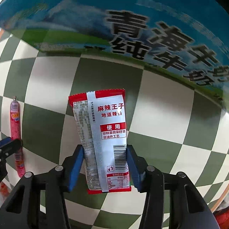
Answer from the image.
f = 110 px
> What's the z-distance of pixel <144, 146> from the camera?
roughly 5.3 inches
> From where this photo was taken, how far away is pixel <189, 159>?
roughly 5.4 inches
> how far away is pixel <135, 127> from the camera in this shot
roughly 5.3 inches
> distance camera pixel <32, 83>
roughly 5.0 inches
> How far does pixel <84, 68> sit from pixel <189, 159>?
roughly 8.4 inches
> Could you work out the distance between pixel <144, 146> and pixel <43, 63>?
roughly 7.5 inches
